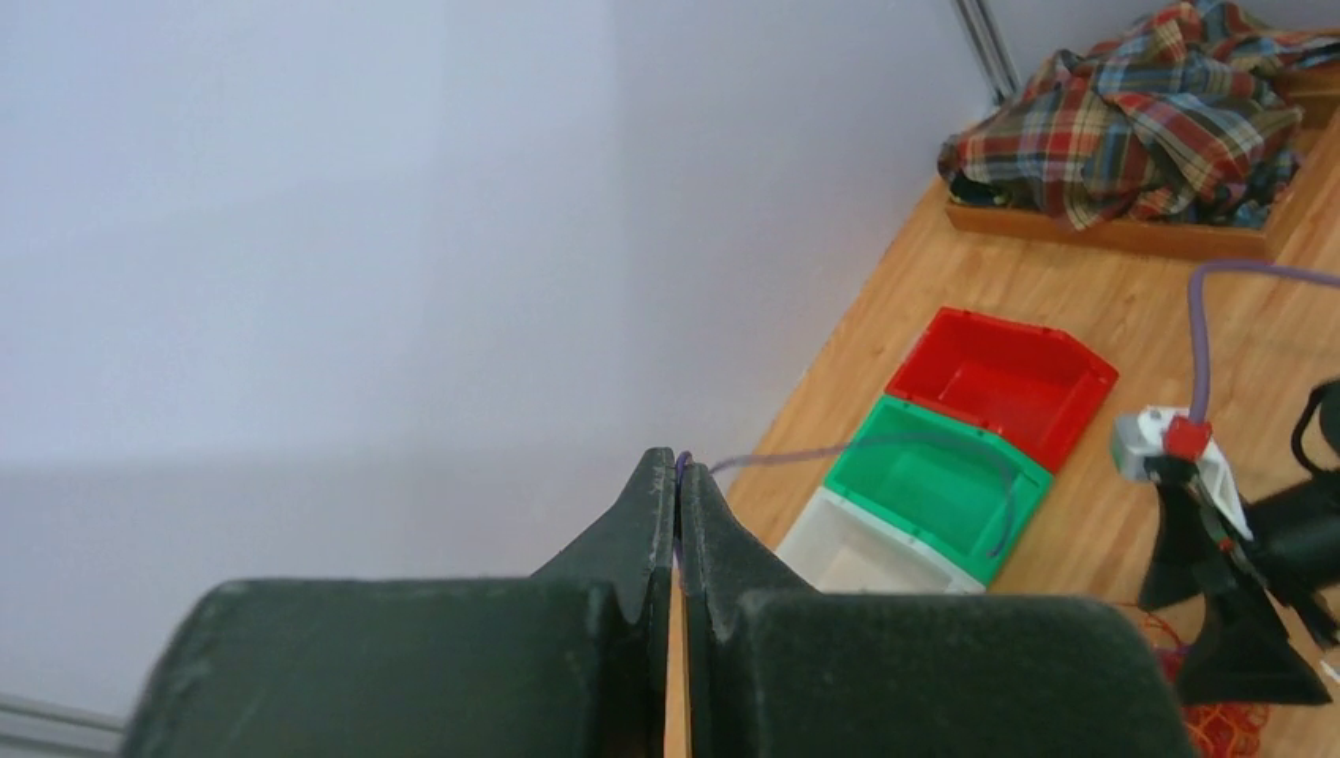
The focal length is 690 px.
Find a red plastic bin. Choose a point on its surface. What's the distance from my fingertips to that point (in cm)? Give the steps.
Where the fingertips would meet: at (678, 471), depth ~ 14.9 cm
Red plastic bin: at (1012, 378), depth ~ 73.9 cm
Forward = object depth - fingertip depth = 73.9 - 14.9 = 59.0 cm
Right of the fingertips ~ 36.0 cm
Down from the fingertips ~ -2.7 cm
Straight-line distance = sqrt(forward**2 + right**2 + down**2) = sqrt(59.0**2 + 36.0**2 + (-2.7)**2) = 69.2 cm
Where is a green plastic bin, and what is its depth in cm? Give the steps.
Pixel: (947, 482)
Opposite edges: (859, 429), (1022, 530)
Span in the image = sqrt((1022 - 859)**2 + (530 - 429)**2) = 192 px
Real span ~ 18.5 cm
Depth = focal length * real span / span in the image = 690 * 18.5 / 192 = 66.5 cm
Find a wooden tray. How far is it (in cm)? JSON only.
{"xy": [1174, 240], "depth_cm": 67.8}
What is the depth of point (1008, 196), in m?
0.810
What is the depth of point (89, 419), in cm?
51.5
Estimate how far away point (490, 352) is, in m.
0.682
